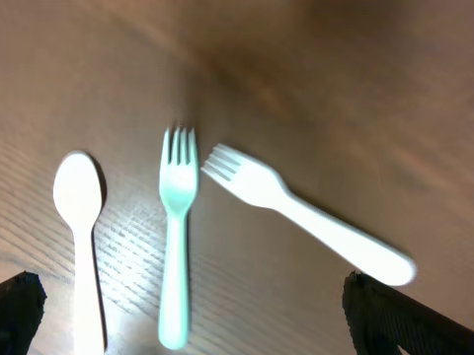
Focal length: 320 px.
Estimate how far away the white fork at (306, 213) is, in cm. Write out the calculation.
Physical size ≈ 16.7 cm
Endpoints: (209, 155), (412, 277)
Size in the image = √((412 − 209)² + (277 − 155)²) = 237 px
Distance = focal length × physical size / size in the image = 320 × 16.7 / 237 = 22.5 cm
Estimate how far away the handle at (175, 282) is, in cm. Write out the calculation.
Physical size ≈ 1.8 cm
Endpoints: (163, 281), (188, 283)
Size in the image = √((188 − 163)² + (283 − 281)²) = 25 px
Distance = focal length × physical size / size in the image = 320 × 1.8 / 25 = 23.0 cm
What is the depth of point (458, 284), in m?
0.224
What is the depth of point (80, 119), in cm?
22.1
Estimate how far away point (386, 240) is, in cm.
22.2
